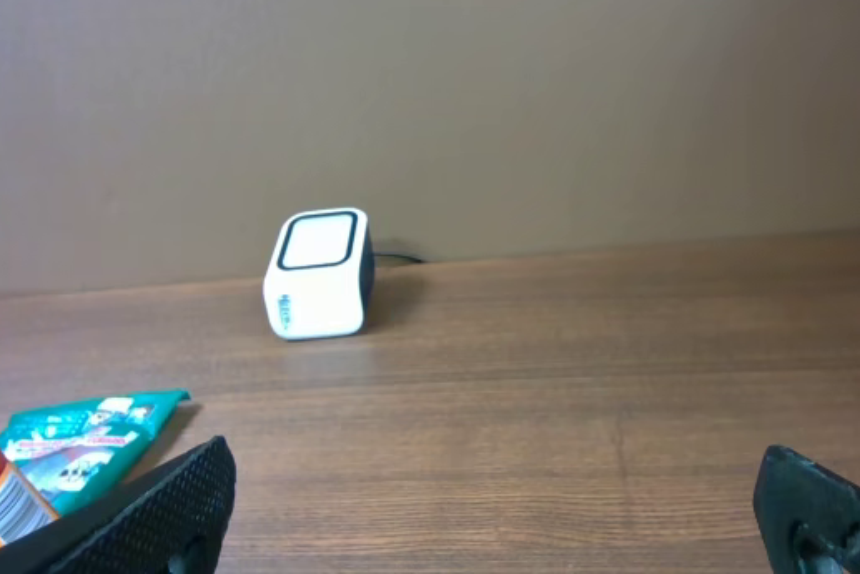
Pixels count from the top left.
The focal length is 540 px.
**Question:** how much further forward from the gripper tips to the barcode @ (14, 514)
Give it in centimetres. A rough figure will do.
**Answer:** 8

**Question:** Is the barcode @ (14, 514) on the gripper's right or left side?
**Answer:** left

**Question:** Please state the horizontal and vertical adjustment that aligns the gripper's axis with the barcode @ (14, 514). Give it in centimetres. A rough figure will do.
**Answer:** left: 19; down: 10

